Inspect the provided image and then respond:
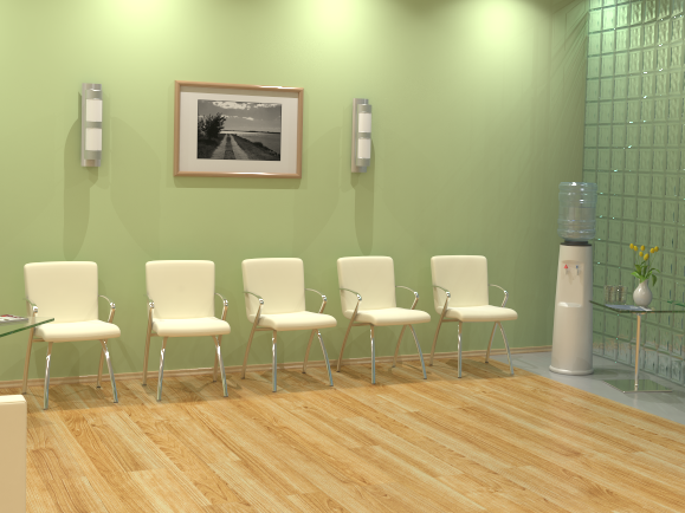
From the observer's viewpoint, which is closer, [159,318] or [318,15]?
[159,318]

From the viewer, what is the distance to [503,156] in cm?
882

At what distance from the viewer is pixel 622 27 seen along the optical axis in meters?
8.57

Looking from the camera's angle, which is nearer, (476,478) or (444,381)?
(476,478)

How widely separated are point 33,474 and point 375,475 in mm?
1735

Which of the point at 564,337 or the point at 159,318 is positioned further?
the point at 564,337

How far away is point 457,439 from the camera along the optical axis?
6237 millimetres

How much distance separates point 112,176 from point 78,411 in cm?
174

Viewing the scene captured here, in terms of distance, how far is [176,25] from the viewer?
7621 mm

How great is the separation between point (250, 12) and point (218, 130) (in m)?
0.92

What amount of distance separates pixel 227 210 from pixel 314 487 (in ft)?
10.2

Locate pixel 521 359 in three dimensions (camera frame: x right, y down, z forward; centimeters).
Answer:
(150, 87, 877)

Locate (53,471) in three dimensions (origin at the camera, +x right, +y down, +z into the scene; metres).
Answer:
(-1.48, 1.10, 5.51)

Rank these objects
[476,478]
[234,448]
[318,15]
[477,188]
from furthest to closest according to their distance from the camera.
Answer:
1. [477,188]
2. [318,15]
3. [234,448]
4. [476,478]

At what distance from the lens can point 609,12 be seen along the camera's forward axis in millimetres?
8748

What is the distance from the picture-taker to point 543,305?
9127 mm

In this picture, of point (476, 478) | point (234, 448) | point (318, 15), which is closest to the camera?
point (476, 478)

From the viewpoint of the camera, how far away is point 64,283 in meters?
7.30

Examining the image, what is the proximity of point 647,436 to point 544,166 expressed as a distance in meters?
3.25

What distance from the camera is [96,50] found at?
24.3ft

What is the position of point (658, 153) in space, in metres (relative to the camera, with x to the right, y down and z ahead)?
(2.49, -0.82, 8.14)

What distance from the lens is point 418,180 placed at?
27.9ft

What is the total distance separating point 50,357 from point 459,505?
3.10 meters
